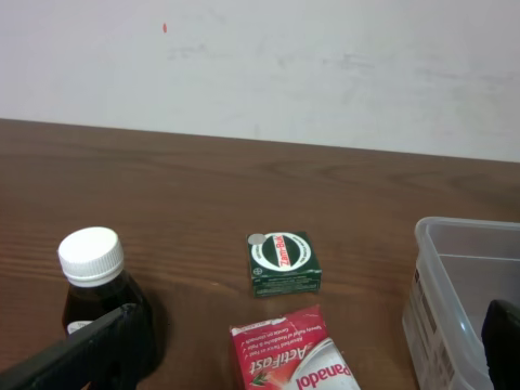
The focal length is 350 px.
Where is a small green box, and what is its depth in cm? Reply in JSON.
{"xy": [285, 265], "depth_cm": 32.2}
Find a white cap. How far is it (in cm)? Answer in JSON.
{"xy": [90, 250], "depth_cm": 19.4}
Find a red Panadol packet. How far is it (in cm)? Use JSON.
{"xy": [289, 359], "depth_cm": 23.3}
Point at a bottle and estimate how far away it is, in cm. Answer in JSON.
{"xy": [104, 288], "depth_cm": 20.1}
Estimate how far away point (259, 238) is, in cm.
34.3
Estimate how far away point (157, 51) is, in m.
0.54
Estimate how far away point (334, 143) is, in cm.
61.8
